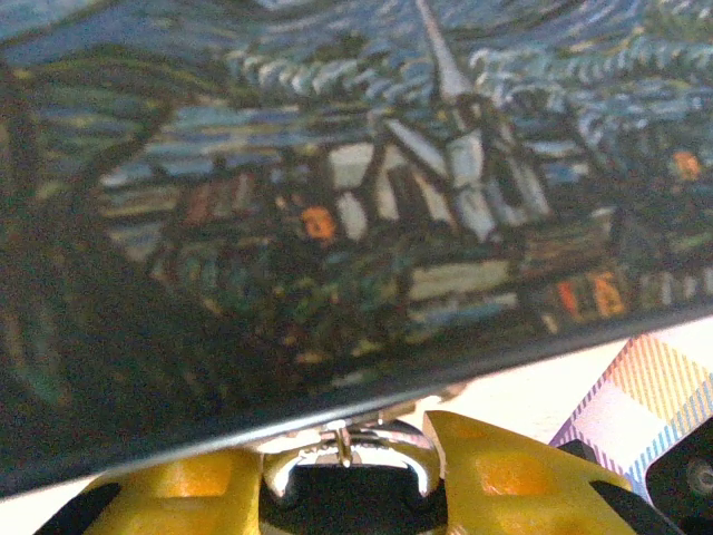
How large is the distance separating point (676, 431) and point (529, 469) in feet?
2.174

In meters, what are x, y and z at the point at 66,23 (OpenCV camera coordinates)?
(-0.049, -0.042, 0.075)

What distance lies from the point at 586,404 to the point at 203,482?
71.6 cm

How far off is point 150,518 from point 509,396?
470mm

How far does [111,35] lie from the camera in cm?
7.7

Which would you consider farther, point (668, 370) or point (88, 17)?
point (668, 370)

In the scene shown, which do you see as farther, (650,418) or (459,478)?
(650,418)

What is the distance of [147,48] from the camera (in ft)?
0.258

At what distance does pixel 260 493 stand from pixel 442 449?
3.0 cm

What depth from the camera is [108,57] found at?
7.7 cm

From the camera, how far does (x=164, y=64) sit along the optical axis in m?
0.080

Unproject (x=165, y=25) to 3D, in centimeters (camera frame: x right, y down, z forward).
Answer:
(-3.4, -4.4, 7.9)

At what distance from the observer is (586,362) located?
1.744ft

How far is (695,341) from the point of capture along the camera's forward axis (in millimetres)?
565

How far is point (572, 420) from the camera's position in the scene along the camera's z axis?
66.0 centimetres

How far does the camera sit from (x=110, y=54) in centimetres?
7.7

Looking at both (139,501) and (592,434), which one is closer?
(139,501)

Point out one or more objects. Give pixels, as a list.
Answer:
- padlock (345, 446)
